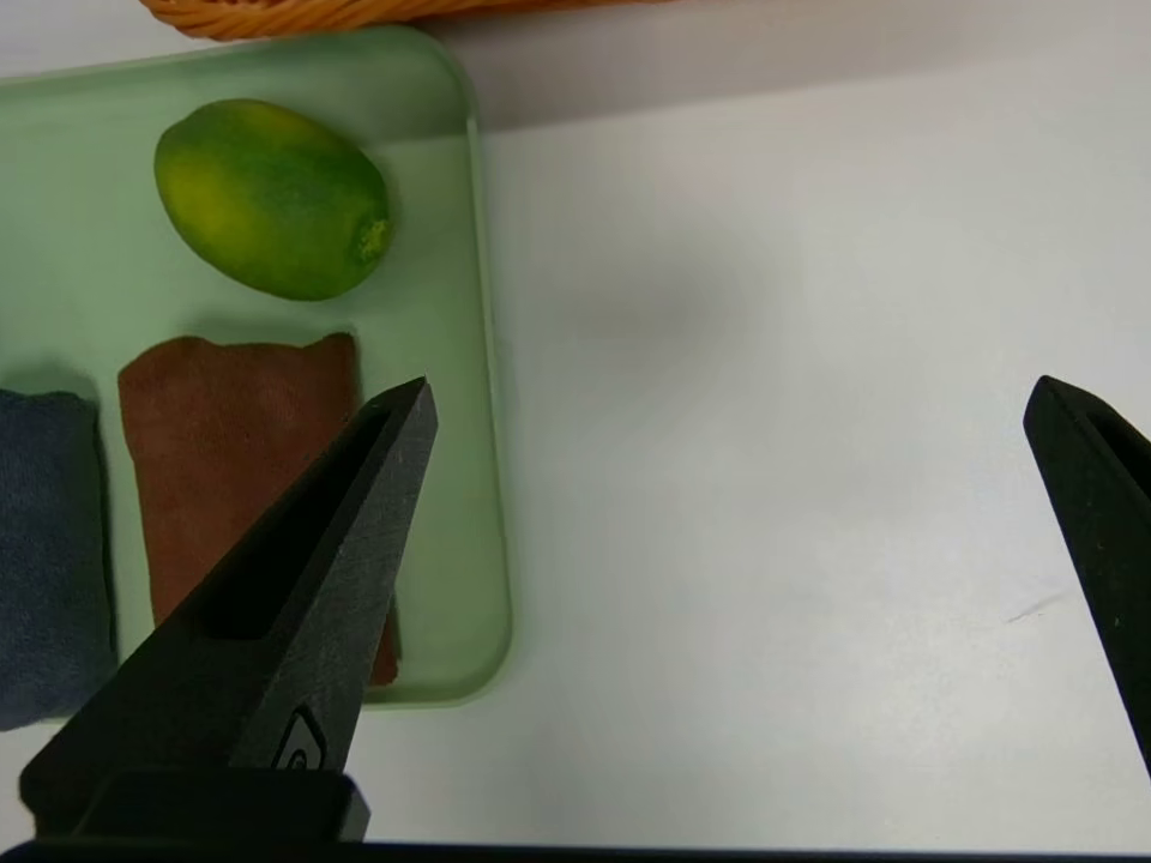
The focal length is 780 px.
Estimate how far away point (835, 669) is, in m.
0.307
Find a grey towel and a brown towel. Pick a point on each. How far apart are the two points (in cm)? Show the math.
Grey towel: pixel (12, 445), depth ≈ 28.7 cm
Brown towel: pixel (236, 409), depth ≈ 27.4 cm
Difference across the image ≈ 9.2 cm
Depth difference = 28.7 - 27.4 = 1.3 cm
Straight-line distance = √(difference across the image² + depth difference²) = √(9.2² + 1.3²) = 9.3 cm
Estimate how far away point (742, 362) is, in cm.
31.3
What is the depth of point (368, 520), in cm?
9.9
